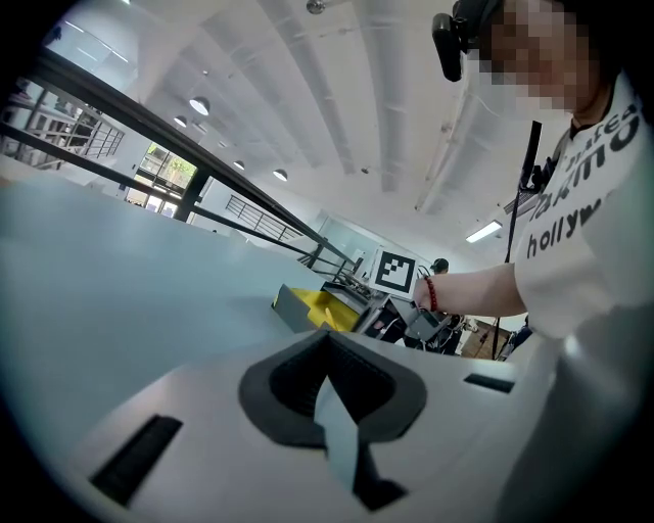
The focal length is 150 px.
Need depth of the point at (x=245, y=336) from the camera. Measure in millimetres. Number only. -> 188
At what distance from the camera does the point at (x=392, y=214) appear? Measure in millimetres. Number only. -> 4349
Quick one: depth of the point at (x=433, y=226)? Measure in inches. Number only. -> 156.7
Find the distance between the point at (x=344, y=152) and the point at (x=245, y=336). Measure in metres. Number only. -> 4.760
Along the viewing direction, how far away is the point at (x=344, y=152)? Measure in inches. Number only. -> 149.2
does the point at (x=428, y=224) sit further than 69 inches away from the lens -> yes
